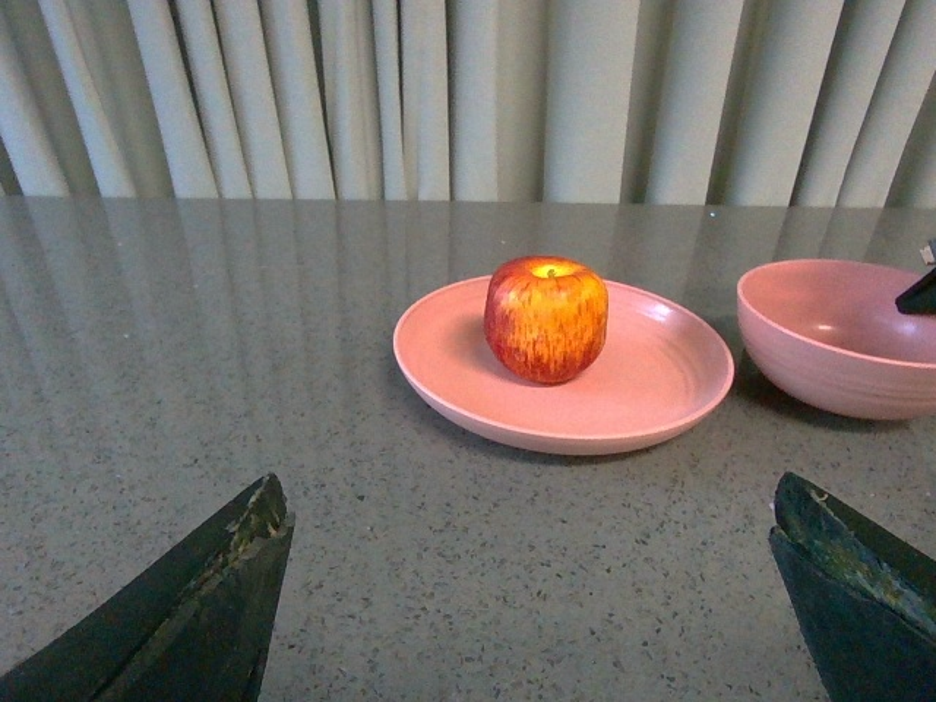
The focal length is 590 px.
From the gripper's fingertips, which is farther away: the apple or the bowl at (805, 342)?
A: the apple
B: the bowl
B
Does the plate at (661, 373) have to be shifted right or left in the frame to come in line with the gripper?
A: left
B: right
A
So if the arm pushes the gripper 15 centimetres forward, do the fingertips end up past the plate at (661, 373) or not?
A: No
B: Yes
A
